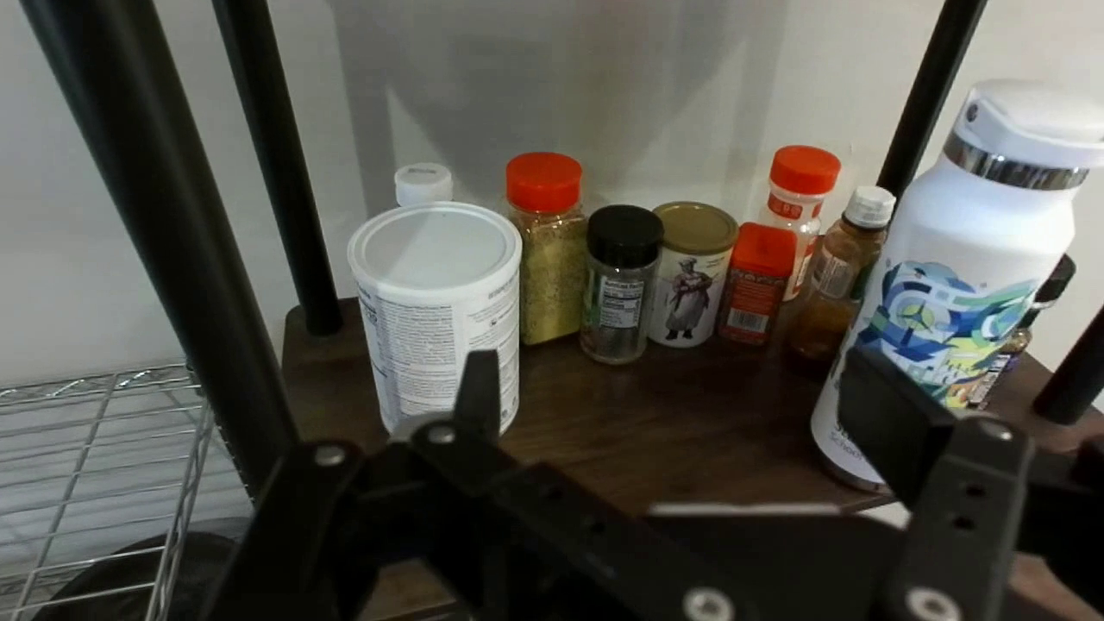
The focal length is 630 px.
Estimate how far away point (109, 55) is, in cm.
17.0
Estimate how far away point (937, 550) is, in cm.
7.8
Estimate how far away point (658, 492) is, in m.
0.419
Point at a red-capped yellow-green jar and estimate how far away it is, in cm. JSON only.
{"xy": [552, 267], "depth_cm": 47.6}
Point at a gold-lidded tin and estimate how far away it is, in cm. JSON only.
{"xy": [691, 289], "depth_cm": 48.7}
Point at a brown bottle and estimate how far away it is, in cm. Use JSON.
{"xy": [832, 275], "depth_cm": 47.2}
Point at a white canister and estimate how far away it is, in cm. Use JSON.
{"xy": [432, 345], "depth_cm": 36.6}
